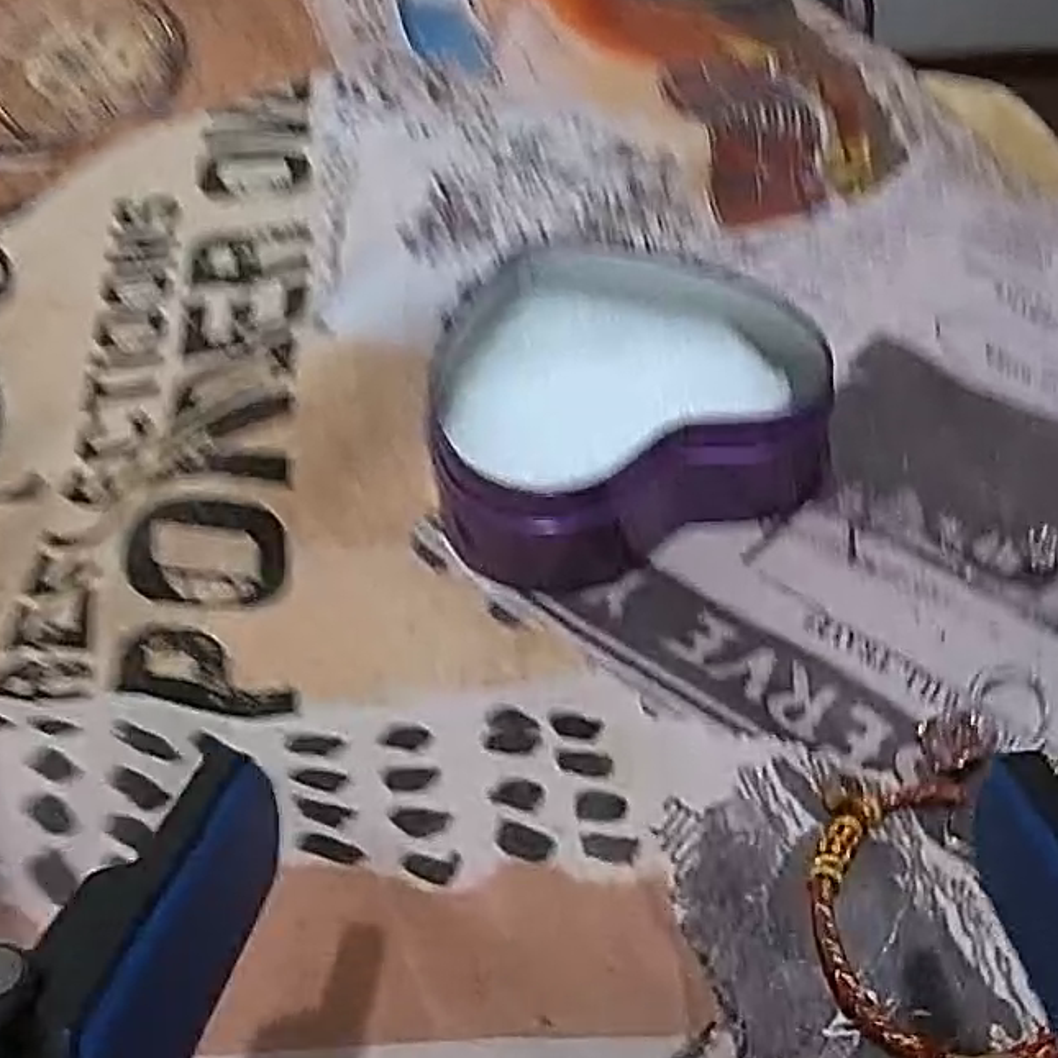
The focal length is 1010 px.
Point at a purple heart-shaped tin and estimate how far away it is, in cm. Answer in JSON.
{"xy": [748, 466], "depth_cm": 23.9}
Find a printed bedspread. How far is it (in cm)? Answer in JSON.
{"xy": [46, 481], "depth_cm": 23.7}
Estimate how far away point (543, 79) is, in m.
0.532
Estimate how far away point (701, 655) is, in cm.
21.9
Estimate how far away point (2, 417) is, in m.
0.244
